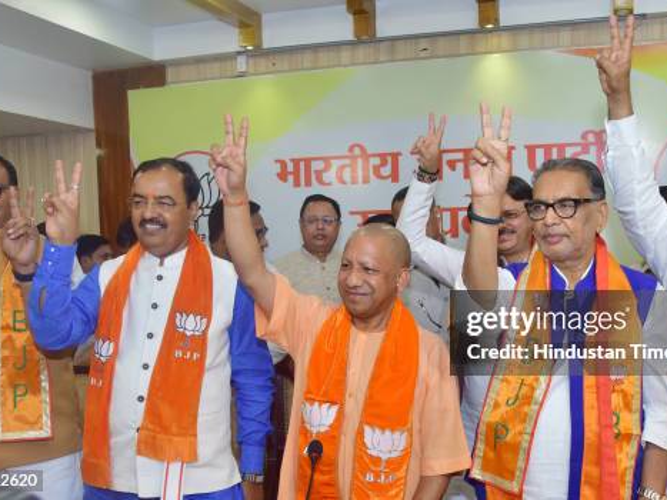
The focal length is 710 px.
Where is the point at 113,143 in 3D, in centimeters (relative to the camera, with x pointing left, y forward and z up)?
(200, 655, 97)

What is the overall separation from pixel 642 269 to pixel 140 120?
14.2 ft

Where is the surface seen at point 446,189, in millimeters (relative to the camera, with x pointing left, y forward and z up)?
(-886, 5503, 477)

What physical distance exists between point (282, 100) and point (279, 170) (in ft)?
1.90

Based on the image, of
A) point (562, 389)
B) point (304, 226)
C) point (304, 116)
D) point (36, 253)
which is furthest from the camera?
point (304, 116)

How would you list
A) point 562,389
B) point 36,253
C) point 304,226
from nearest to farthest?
1. point 562,389
2. point 36,253
3. point 304,226

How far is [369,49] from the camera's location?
5.72 m

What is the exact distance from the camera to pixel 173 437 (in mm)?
2247

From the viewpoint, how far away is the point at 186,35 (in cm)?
612

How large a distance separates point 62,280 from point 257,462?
86 centimetres

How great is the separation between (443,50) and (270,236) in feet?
6.74

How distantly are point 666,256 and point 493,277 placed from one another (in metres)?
0.57

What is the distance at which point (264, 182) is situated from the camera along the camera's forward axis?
19.5 ft

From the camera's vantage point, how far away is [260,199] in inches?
235

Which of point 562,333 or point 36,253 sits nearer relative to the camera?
point 562,333

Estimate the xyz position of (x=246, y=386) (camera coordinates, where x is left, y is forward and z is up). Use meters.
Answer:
(0.29, 2.40, -0.46)

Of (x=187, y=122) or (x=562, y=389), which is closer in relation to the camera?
(x=562, y=389)

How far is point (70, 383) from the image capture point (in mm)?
2683

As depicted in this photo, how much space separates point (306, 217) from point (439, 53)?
1839mm

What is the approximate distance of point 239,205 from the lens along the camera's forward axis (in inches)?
85.0

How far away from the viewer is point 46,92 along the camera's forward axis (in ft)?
20.1

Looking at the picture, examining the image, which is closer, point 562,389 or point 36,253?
point 562,389

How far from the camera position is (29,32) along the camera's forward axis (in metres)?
5.41
